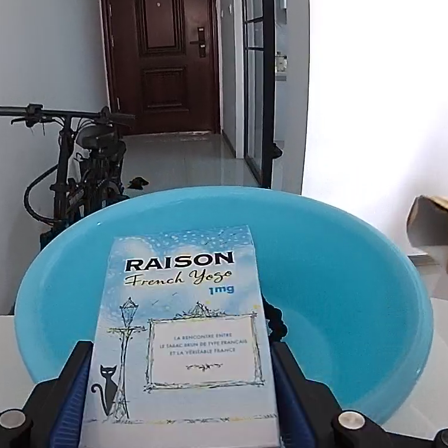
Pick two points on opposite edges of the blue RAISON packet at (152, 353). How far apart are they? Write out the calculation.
Actual size ≈ 5.2 cm
Edge pixels: (91, 358), (267, 344)
Size in the image = √((267 − 91)² + (358 − 344)²) = 177 px
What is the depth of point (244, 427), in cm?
8.3
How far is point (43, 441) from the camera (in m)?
0.07
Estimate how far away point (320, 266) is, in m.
0.35
